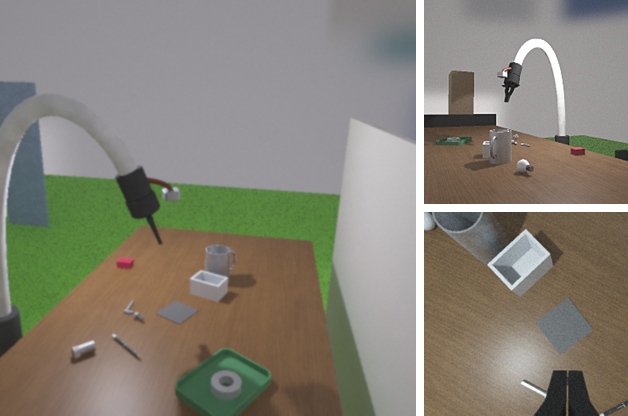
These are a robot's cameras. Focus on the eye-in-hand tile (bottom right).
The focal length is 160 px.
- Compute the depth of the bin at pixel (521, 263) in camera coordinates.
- 36.8 centimeters
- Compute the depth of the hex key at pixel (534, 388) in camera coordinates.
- 32.1 centimeters
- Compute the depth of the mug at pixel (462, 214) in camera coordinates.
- 34.2 centimeters
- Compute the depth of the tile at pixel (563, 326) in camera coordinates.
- 32.6 centimeters
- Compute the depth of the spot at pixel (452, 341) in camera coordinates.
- 38.9 centimeters
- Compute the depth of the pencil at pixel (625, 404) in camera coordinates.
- 26.7 centimeters
